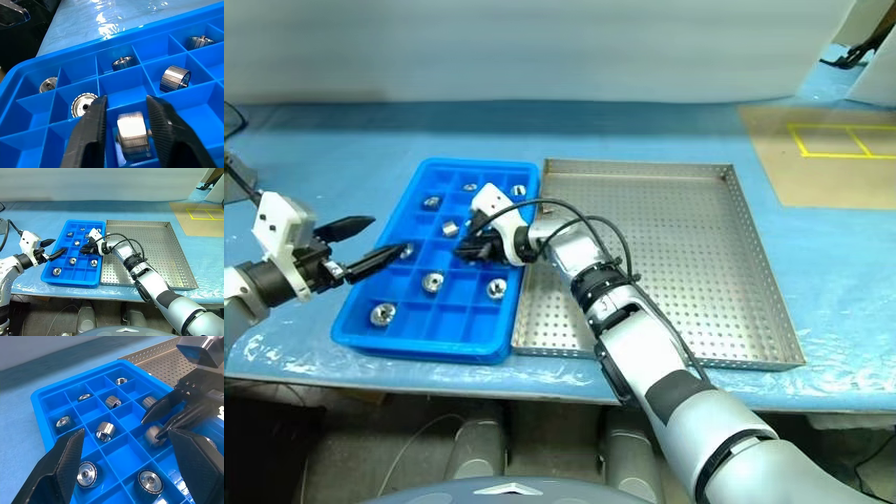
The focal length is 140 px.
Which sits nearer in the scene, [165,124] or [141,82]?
[165,124]

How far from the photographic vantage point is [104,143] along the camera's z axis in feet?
0.219

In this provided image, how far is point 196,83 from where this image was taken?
149 mm

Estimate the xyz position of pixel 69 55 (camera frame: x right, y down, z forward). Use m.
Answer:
(-0.055, -0.041, 0.180)

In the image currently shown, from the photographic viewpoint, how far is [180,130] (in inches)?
2.51

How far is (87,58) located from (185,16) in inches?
5.38

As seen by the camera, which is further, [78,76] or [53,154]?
[78,76]

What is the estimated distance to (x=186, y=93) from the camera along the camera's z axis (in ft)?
0.419

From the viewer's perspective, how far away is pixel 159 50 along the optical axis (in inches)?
7.38

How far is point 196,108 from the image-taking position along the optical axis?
0.464 ft

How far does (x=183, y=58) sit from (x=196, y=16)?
63mm

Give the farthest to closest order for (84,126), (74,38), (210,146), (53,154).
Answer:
(74,38), (53,154), (210,146), (84,126)

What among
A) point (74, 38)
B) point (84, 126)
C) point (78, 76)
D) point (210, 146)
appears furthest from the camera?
point (74, 38)

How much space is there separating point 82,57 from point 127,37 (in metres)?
0.065

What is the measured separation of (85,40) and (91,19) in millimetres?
131

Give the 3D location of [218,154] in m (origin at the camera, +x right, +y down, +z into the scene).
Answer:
(0.077, 0.049, 0.097)

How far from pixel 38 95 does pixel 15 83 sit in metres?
0.042

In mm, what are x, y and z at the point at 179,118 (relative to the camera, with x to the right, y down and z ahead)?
(35, 17, 70)

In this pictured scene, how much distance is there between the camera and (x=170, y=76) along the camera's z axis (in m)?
0.138

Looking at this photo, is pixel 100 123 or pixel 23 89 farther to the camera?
pixel 23 89

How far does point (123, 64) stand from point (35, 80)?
0.127m

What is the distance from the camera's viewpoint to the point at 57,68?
0.189 m

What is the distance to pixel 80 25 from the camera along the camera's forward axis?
1.302 feet
